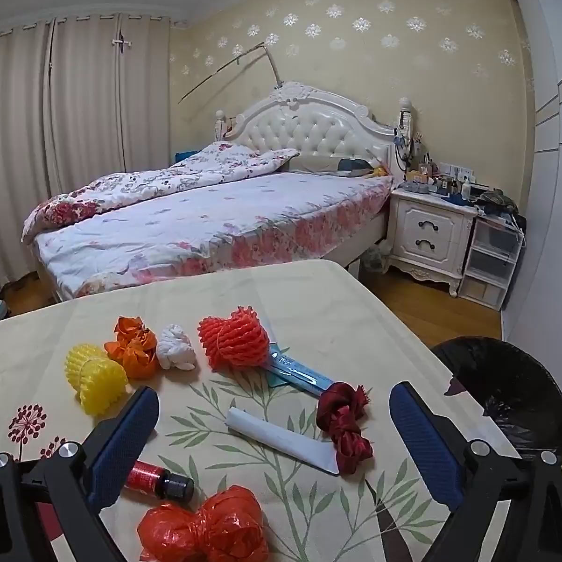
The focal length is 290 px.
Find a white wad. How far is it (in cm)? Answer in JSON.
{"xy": [176, 348], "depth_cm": 25.0}
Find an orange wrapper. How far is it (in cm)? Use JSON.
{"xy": [134, 346], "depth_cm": 24.7}
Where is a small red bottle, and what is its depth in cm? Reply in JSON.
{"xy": [160, 481], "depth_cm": 15.3}
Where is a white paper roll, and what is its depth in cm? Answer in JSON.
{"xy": [284, 439], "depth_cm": 19.4}
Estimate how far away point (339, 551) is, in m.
0.13
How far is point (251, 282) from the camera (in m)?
0.41
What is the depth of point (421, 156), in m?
1.59
